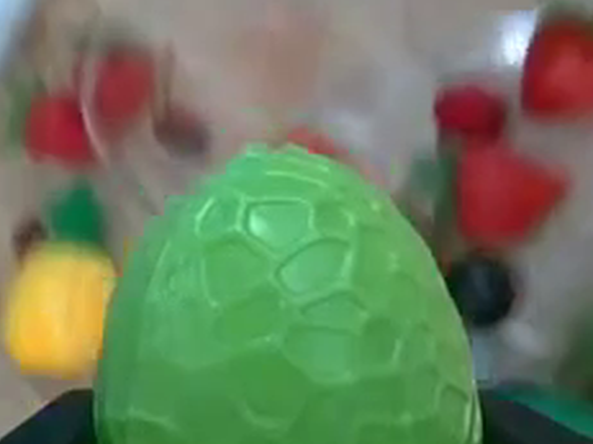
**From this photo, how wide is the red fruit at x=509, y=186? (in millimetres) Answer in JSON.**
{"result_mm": 30}

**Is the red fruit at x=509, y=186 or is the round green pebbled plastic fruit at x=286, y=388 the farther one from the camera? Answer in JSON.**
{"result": "red fruit"}

